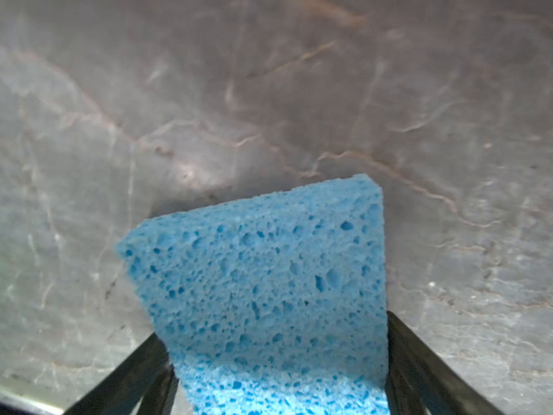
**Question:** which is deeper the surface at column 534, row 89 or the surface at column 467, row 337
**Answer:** Seen from the camera, of the surface at column 534, row 89 and the surface at column 467, row 337 the further one is the surface at column 467, row 337.

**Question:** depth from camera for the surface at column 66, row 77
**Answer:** Relative to the camera, the surface at column 66, row 77 sits at a depth of 66 mm.

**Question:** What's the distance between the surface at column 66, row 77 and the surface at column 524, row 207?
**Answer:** Going straight from the surface at column 66, row 77 to the surface at column 524, row 207 covers 152 mm.

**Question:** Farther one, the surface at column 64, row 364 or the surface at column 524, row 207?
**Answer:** Of the surface at column 64, row 364 and the surface at column 524, row 207, the one with the larger depth is the surface at column 64, row 364.

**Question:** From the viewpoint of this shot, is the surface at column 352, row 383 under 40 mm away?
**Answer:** nope

